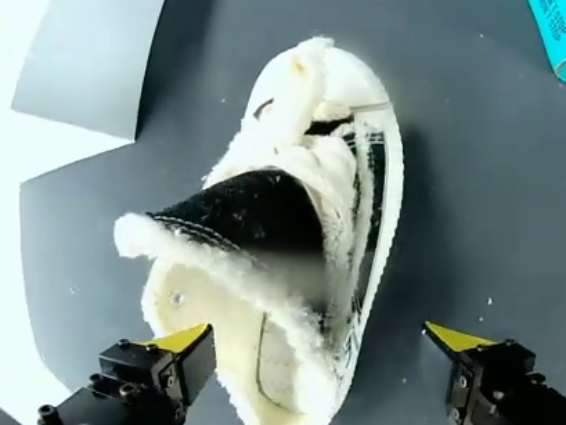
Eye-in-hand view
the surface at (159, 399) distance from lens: 6.6 cm
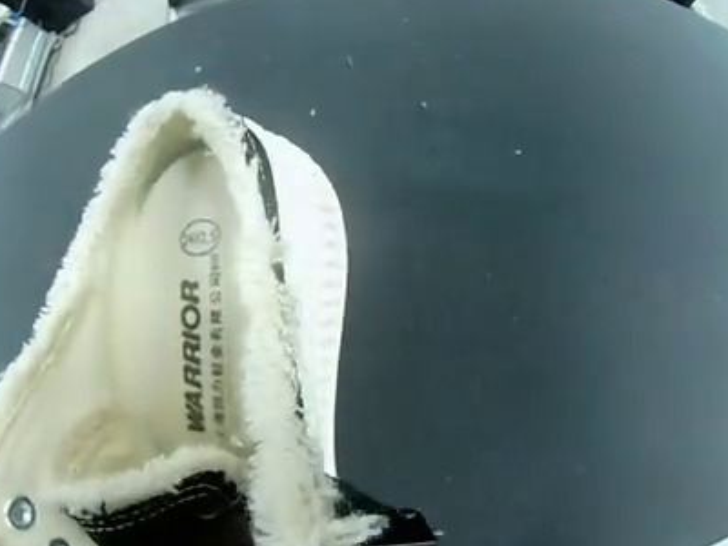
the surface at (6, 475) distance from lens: 5.2 cm
